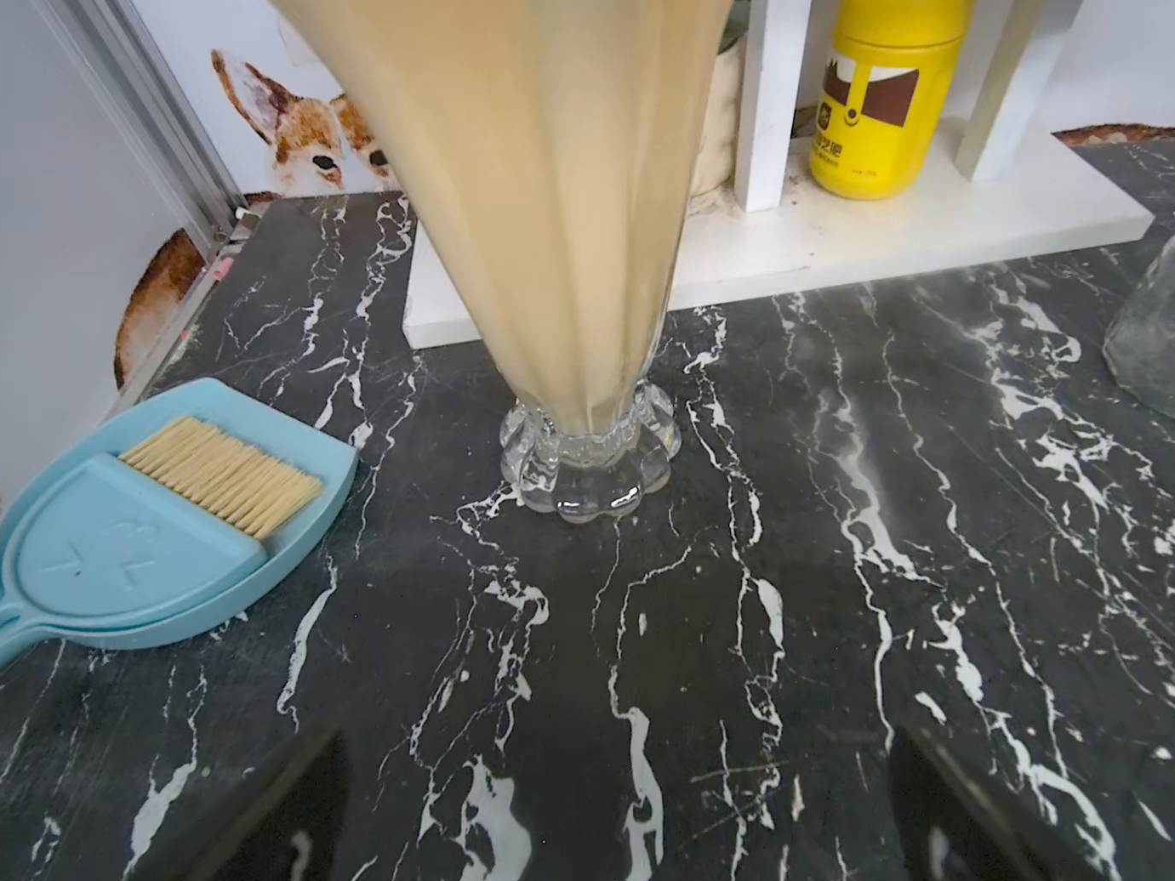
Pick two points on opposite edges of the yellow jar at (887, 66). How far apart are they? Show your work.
Physical size ≈ 7.0 cm
Endpoints: (832, 53), (951, 81)
Size in pixels = sqrt((951 - 832)^2 + (81 - 53)^2) = 122 px
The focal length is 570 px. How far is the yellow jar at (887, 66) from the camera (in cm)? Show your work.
Depth = focal length * physical size / size in pixels = 570 * 7.0 / 122 = 32.7 cm
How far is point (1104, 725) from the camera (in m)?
0.203
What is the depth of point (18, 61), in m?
0.349
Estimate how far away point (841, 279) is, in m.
0.353
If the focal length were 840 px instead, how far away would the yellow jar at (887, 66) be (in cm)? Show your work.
Depth = focal length * physical size / size in pixels = 840 * 7.0 / 122 = 48.2 cm
